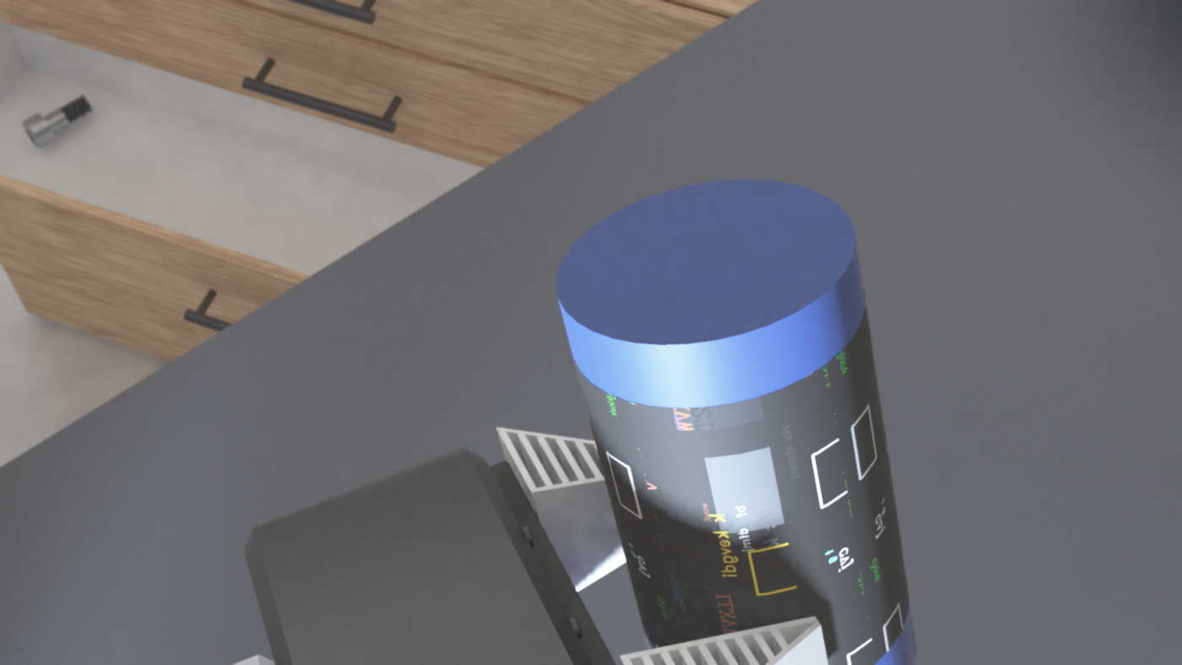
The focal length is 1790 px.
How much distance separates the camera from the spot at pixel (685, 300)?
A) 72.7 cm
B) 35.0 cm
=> B)
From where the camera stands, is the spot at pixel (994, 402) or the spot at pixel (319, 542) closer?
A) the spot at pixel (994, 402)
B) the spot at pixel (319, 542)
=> B)
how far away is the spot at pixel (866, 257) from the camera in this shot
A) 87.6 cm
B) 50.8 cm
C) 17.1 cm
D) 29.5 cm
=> A)
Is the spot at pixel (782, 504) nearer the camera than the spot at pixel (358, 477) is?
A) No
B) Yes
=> B)
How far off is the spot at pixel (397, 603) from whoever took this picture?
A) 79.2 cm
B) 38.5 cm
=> B)
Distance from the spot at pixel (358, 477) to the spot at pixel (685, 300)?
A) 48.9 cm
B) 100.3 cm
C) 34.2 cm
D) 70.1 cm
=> A)
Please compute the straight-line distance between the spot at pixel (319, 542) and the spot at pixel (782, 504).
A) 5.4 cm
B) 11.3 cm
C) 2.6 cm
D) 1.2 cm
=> B)
